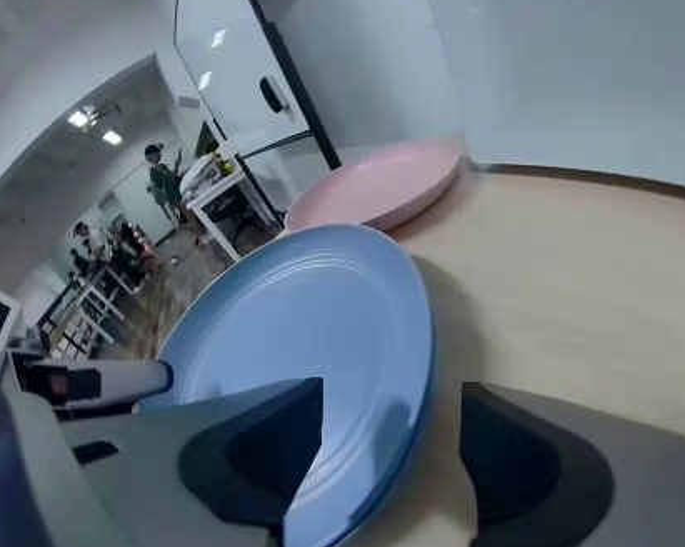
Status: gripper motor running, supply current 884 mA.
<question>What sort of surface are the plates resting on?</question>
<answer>A light, wood-coloured tabletop.</answer>
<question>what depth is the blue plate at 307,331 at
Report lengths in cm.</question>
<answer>16 cm.</answer>
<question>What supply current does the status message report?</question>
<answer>884 mA</answer>
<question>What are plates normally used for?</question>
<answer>They are used for holding and serving food.</answer>
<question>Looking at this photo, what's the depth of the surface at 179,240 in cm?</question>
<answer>421 cm.</answer>
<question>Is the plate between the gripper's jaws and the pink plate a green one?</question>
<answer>No, it's blue.</answer>
